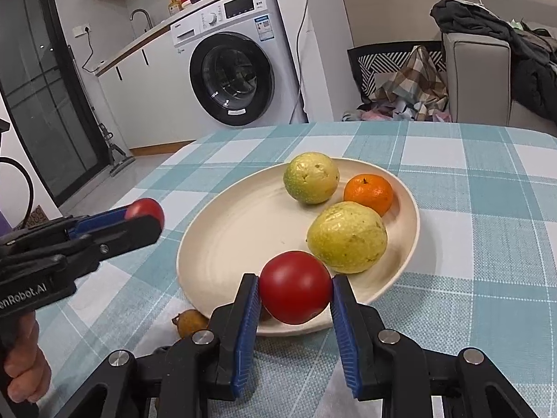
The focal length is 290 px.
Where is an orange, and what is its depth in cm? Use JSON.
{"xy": [372, 192], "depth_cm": 21.6}
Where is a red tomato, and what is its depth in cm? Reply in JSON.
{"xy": [294, 286], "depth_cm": 10.7}
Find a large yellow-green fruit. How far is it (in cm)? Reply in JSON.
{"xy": [346, 236], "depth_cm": 16.8}
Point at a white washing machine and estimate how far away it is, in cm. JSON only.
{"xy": [233, 45], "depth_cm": 106.8}
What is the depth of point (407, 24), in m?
1.177
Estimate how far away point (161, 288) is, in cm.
23.4
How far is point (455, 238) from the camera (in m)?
0.198
